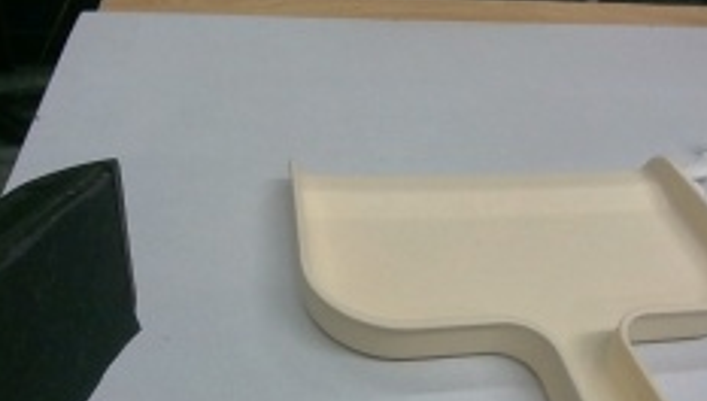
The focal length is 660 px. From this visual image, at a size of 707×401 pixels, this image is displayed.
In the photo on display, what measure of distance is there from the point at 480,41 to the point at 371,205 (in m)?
0.199

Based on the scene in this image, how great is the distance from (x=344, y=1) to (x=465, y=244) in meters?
0.307

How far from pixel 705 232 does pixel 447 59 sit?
0.623 ft

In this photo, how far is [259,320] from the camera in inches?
9.00

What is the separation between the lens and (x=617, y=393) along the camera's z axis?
0.688ft

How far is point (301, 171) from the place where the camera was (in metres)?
0.285

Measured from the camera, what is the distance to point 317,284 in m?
0.220

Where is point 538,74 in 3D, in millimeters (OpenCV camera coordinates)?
(113, -77, 393)

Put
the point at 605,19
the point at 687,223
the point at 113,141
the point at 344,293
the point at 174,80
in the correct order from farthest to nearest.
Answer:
1. the point at 605,19
2. the point at 174,80
3. the point at 113,141
4. the point at 687,223
5. the point at 344,293

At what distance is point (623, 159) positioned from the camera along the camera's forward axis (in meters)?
0.326

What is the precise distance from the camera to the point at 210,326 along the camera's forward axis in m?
0.225

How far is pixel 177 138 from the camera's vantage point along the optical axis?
0.311 m

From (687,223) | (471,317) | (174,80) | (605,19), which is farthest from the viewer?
(605,19)

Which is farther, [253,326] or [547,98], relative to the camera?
[547,98]

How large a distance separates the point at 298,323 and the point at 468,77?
0.691ft

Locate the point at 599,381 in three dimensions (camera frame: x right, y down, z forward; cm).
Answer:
(8.1, 5.9, 21.4)

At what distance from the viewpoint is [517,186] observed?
294 millimetres

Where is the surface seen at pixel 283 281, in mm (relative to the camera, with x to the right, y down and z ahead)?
(-25, 29, 244)

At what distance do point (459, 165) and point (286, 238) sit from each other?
9.5cm

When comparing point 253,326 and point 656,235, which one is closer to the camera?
point 253,326

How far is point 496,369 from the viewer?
21.8cm

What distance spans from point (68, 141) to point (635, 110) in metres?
0.299

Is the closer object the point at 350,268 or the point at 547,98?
the point at 350,268
